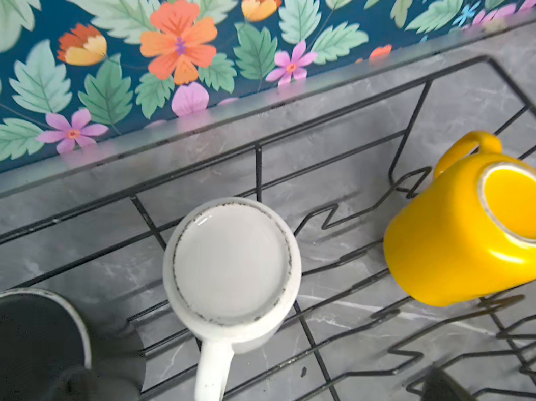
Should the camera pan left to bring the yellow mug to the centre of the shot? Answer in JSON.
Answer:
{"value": "no"}
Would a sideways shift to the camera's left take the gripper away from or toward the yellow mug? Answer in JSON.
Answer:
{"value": "away from"}
